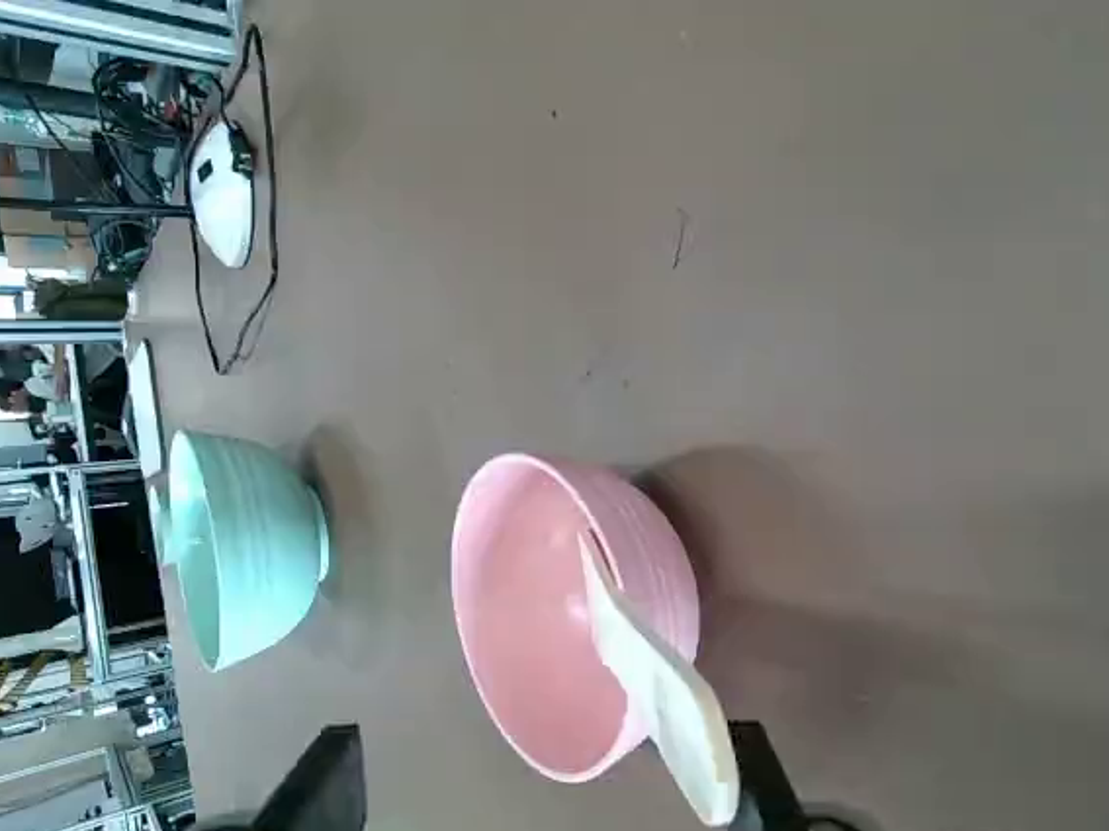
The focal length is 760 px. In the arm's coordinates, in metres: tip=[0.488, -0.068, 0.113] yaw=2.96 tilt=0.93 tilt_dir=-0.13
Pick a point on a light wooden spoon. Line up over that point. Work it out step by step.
Light wooden spoon: at (656, 685)
Spot straight below the gripper: (657, 698)
Error right in the image ≈ 0.006 m
Error up in the image ≈ 0.007 m
Image right, in the arm's axes = (cos(yaw), sin(yaw)) = (cos(2.96), sin(2.96)) = (-0.984, 0.181)
Image up, in the arm's axes = (-sin(yaw), cos(yaw)) = (-0.181, -0.984)
Move = error right × image right + error up × image up = 0.006 × (-0.984, 0.181) + 0.007 × (-0.181, -0.984) = (-0.007, -0.006) m
Goal = tip + move = (0.488, -0.068) + (-0.007, -0.006) = (0.481, -0.074) m
Length of the move = √((-0.007)² + (-0.006)²) = 0.009 m
Lined up already (within 0.02 m)? 0.009 < 0.02, so yes
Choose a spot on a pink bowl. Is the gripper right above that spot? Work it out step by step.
Pink bowl: at (550, 616)
Spot straight below the gripper: (657, 698)
Error right in the image ≈ -0.140 m
Error up in the image ≈ -0.035 m (measured parallel to the ground, though from here the point appears above the landing spot)
Image right, in the arm's axes = (cos(yaw), sin(yaw)) = (cos(2.96), sin(2.96)) = (-0.984, 0.181)
Image up, in the arm's axes = (-sin(yaw), cos(yaw)) = (-0.181, -0.984)
Move = error right × image right + error up × image up = -0.140 × (-0.984, 0.181) + (-0.035) × (-0.181, -0.984) = (0.144, 0.009) m
Goal = tip + move = (0.488, -0.068) + (0.144, 0.009) = (0.632, -0.059) m
Length of the move = √(0.144² + 0.009²) = 0.144 m
Lined up (within 0.02 m)? 0.144 ≥ 0.02, so no
